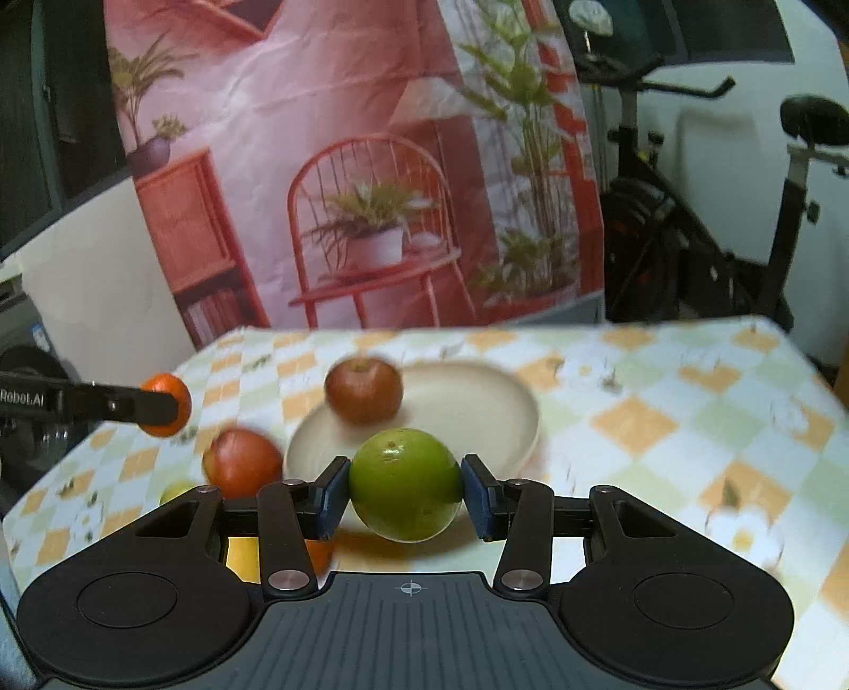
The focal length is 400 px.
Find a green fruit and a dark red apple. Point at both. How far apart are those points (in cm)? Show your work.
Green fruit: pixel (405, 484), depth ≈ 11.8 cm
Dark red apple: pixel (364, 397), depth ≈ 31.3 cm
Gap across the image ≈ 3.6 cm
Depth gap = 31.3 - 11.8 = 19.5 cm
Straight-line distance = sqrt(gap across the image^2 + depth gap^2) = sqrt(3.6^2 + 19.5^2) = 19.8 cm
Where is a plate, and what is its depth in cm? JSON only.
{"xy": [478, 393], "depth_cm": 33.4}
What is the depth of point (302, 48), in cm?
67.8
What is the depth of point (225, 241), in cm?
83.0
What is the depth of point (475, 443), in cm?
28.9
